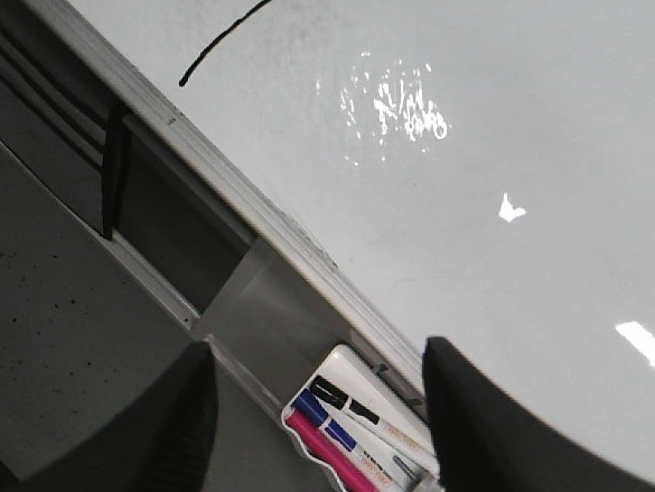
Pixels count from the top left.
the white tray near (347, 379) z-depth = 0.469m
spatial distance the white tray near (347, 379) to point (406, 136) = 0.243m
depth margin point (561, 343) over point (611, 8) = 0.051m
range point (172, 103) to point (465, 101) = 0.171m
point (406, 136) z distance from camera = 0.301m
